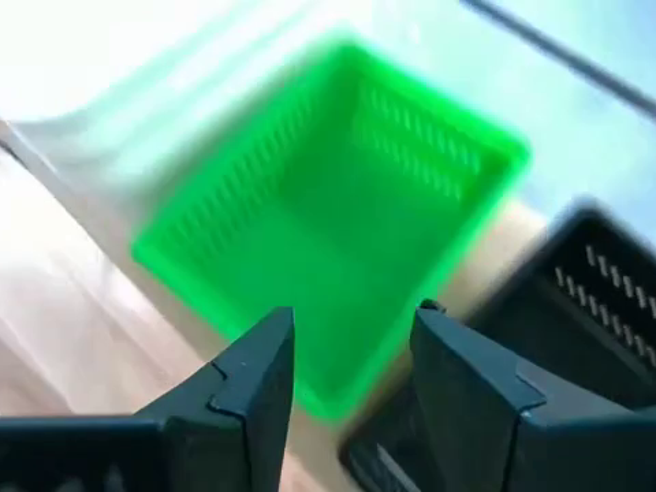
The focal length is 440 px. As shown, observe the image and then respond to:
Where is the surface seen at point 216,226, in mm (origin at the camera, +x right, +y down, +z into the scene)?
(-58, -10, 228)

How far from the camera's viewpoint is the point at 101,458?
0.112 ft

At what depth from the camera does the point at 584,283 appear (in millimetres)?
225

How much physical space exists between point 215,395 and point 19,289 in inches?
17.21

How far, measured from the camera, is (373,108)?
261 millimetres

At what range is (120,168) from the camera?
196 mm

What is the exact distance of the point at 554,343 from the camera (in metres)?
0.231

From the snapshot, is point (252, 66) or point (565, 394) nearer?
point (565, 394)

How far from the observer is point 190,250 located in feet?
0.724

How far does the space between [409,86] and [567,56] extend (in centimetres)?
139.8

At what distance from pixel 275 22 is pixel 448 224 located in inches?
5.58

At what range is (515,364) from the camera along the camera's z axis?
0.074 meters

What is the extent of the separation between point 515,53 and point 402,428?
143.2 cm

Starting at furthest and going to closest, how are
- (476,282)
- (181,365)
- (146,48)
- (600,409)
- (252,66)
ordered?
(181,365) → (476,282) → (252,66) → (146,48) → (600,409)

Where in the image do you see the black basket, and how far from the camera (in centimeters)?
(634, 315), 21.4 centimeters

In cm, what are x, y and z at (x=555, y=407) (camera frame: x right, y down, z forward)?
(3.1, 2.2, 6.1)

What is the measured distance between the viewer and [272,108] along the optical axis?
0.224 metres

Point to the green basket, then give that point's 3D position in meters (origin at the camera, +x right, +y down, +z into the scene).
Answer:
(334,205), at (0.003, -0.024, 0.266)

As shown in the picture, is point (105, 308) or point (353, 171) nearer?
point (353, 171)
